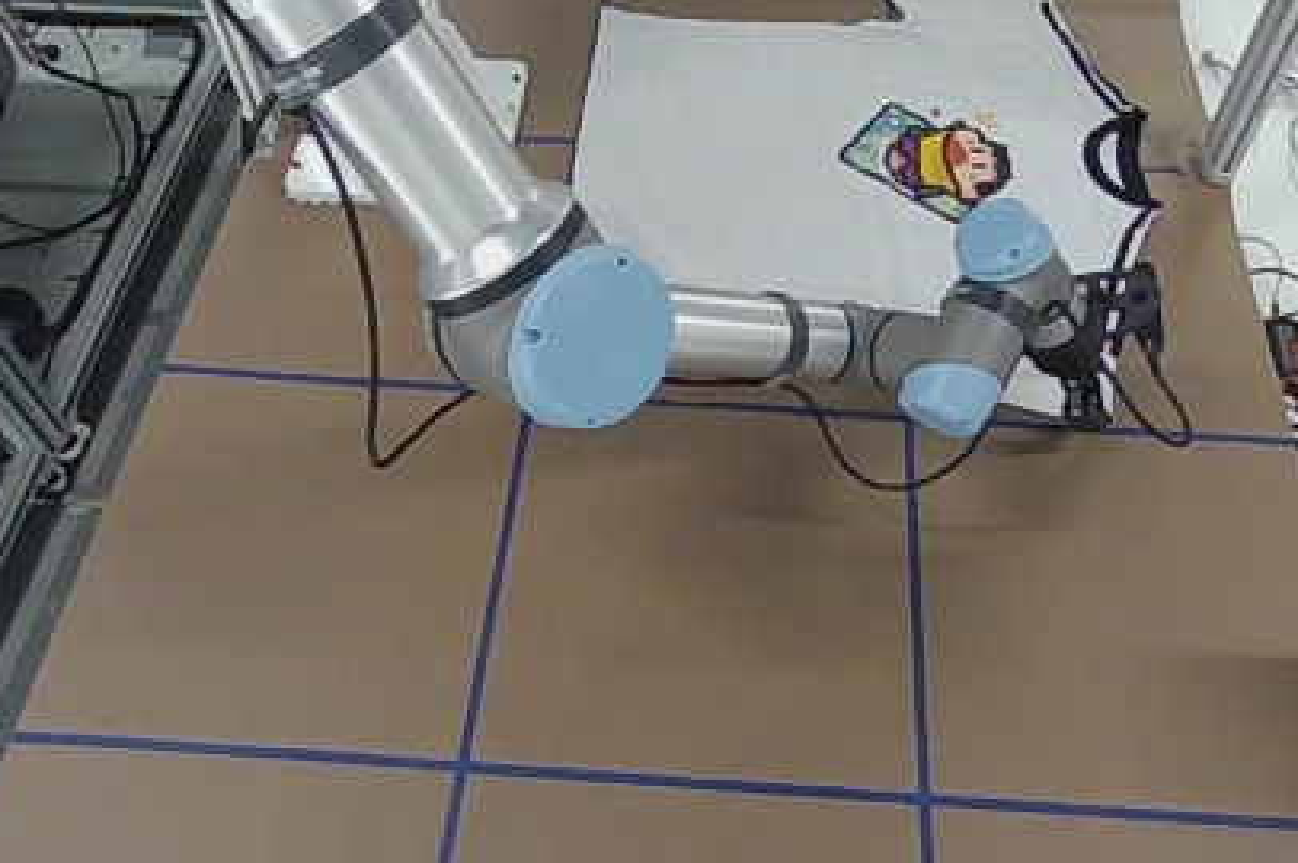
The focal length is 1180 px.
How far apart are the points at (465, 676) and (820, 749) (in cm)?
32.5
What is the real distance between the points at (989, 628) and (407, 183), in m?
0.690
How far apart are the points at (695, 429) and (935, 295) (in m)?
0.325
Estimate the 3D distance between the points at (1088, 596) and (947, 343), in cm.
31.2
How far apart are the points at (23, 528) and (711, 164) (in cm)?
140.4
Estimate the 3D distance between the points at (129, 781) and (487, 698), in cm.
31.0
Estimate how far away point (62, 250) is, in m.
2.365
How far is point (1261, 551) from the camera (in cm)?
115.1
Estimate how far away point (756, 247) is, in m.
1.377
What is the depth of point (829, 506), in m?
1.178
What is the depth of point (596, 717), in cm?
105.0
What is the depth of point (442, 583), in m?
1.125
